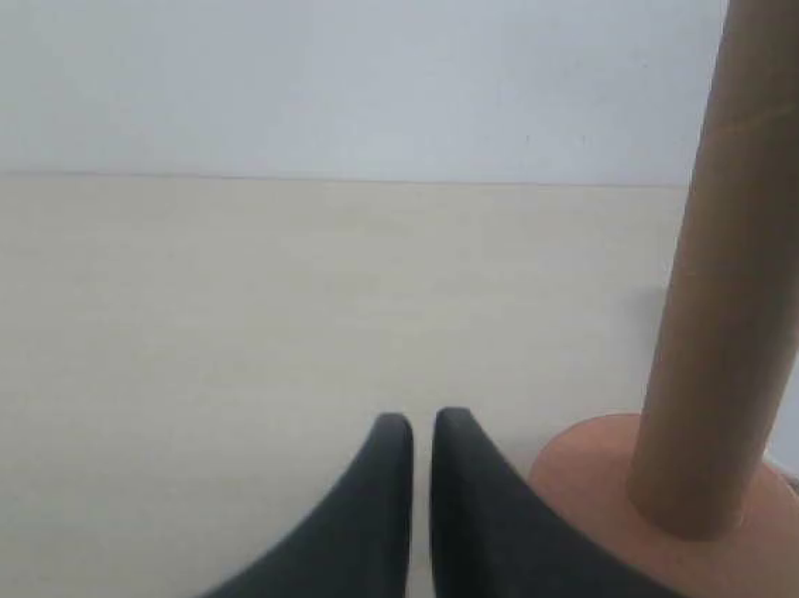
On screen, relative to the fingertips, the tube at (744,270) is higher.
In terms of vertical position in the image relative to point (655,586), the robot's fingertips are further up.
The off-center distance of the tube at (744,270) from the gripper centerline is 4.2 inches right.
